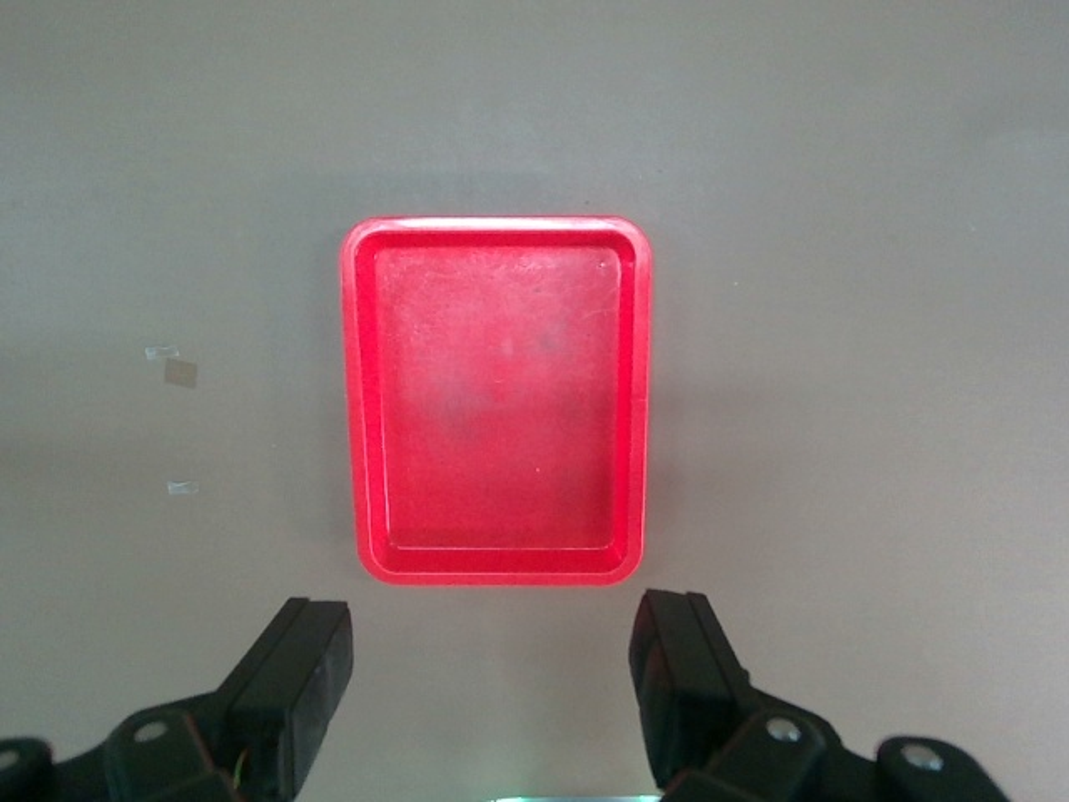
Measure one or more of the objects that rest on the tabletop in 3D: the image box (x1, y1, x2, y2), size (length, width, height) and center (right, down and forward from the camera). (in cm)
- red plastic tray: [341, 217, 651, 585]; [33.0, 26.2, 2.7]; [-3.2, 0.7, 58.7] cm

